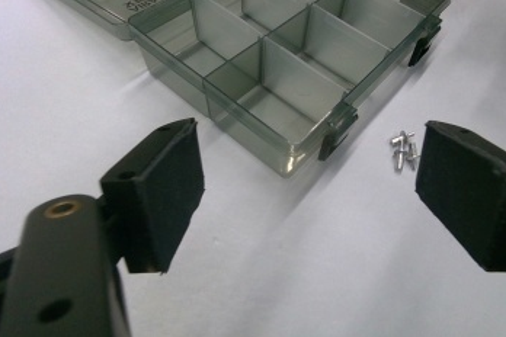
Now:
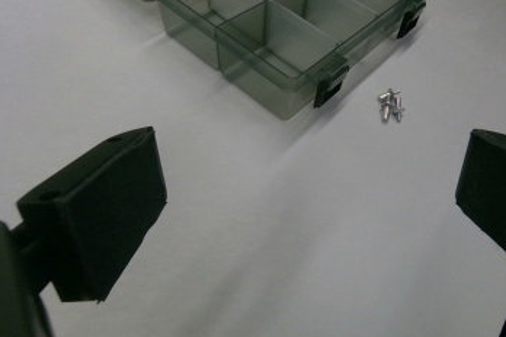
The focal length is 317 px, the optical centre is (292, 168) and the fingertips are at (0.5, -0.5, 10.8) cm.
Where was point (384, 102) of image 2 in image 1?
[396, 147]
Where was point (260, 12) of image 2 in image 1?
[255, 50]
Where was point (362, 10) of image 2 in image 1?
[372, 45]
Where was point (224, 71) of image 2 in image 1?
[215, 119]
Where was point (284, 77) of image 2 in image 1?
[284, 142]
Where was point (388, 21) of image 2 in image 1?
[400, 53]
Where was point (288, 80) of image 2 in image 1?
[289, 145]
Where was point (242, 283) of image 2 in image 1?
out of view
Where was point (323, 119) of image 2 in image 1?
[329, 173]
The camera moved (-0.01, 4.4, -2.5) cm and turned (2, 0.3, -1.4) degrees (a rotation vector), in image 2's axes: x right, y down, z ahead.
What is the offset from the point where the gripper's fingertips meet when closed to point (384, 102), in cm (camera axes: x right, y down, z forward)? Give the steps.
Same point in image 1: (396, 147)
Lens distortion: small
Corrected for the turn = (396, 147) rotated by (-2, -0.3, 1.4) degrees = (394, 161)
Shift in y = 161 − 102 = 59 px
Pixels from centre = 161 − 168 = -7 px
Depth = (focal length × move down − pixels from centre × move ahead) ÷ shift = (317 × 4.4 − (-7) × (-2.5)) ÷ 59 = (1394.8 − 17.5) ÷ 59 = 1377.3 ÷ 59 = 23.3 cm
Right of the camera = (x − centre x) × depth ÷ focal length = (384 − 292) × 23.3 ÷ 317 = 6.8 cm
Down from the camera = (y − centre y) × depth ÷ focal length = (102 − 168) × 23.3 ÷ 317 = -4.9 cm
From the fingertips = (right, down, depth) − fingertips = (6.8, -4.9, 23.3) − (0.5, -0.5, 10.8) = (6.3, -4.4, 12.5) cm
Between the fingers? no
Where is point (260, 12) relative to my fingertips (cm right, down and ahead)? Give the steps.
Same point in image 1: (255, 50)
Lens distortion: small
Corrected for the turn = (255, 50) rotated by (-2, -0.3, 1.4) degrees = (257, 62)
Shift in y = 62 − 12 = 50 px
Pixels from centre = 62 − 168 = -106 px
Depth = (focal length × move down − pixels from centre × move ahead) ÷ shift = (317 × 4.4 − (-106) × (-2.5)) ÷ 50 = (1394.8 − 265) ÷ 50 = 1129.8 ÷ 50 = 22.6 cm
Right of the camera ≈ -2.2 cm
Down from the camera ≈ -11.3 cm
From the fingertips = (right, down, depth) − fingertips = (-2.2, -11.3, 22.6) − (0.5, -0.5, 10.8) = (-2.7, -10.8, 11.8) cm
Between the fingers? no
